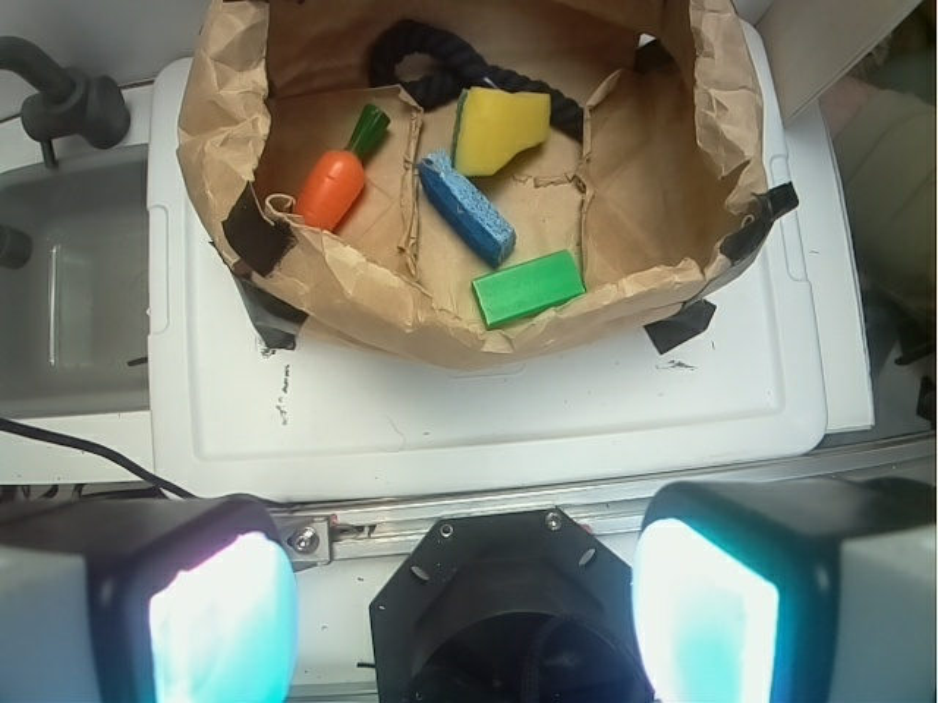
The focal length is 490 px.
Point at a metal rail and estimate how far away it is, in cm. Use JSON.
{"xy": [586, 506], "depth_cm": 28.3}
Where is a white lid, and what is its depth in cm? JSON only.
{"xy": [484, 412], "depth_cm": 28.8}
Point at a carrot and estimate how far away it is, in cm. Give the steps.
Location: (331, 188)
Endpoints: (322, 154), (364, 179)
Span in pixels = √((364 − 322)² + (179 − 154)²) = 49 px
Real span ≈ 2.8 cm
Distance = focal length × real span / span in pixels = 490 × 2.8 / 49 = 28.0 cm
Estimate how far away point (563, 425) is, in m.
0.287
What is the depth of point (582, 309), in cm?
17.0
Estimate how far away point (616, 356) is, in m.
0.290
